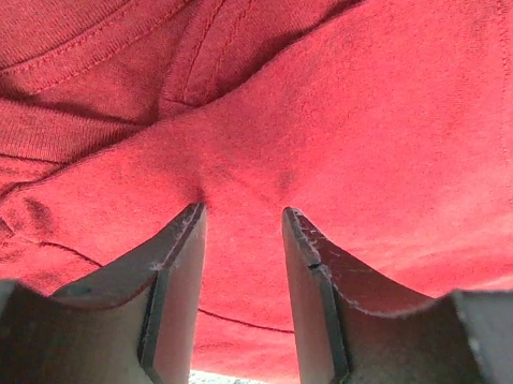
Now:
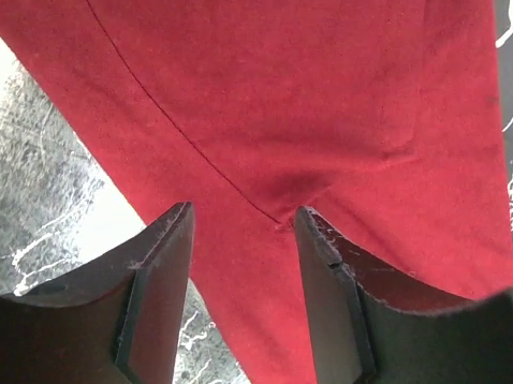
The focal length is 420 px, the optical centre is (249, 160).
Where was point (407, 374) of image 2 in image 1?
on the gripper
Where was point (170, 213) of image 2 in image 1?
on the gripper
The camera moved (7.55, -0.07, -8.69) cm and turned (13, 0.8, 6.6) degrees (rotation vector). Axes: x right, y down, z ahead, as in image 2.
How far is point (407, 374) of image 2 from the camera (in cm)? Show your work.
Match in image 1: it moves with the camera, so can't triangulate
Depth by eye ≈ 5.6 cm
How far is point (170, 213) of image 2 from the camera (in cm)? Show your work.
Match in image 1: it moves with the camera, so can't triangulate
Depth by eye ≈ 13.1 cm
